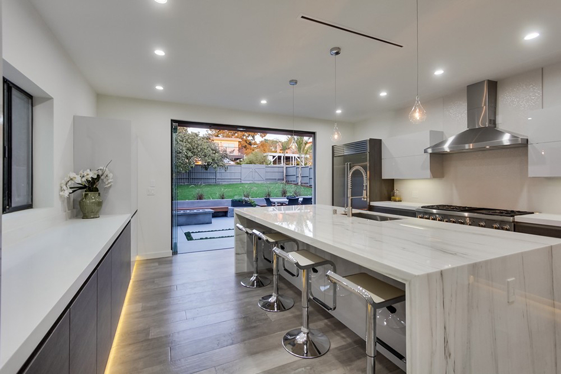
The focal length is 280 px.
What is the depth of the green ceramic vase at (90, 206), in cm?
295.7
